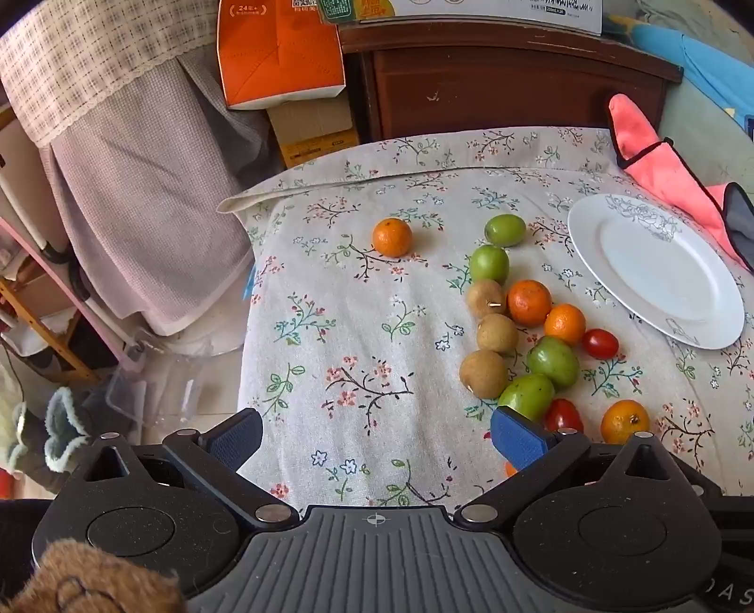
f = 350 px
| the brownish fruit at (x=483, y=373) width (real) | 1.2 inches |
| nearer of the brownish fruit at (x=483, y=373) and the white plate | the brownish fruit |
| the orange box at (x=278, y=54) distance from lens | 14.3 inches |
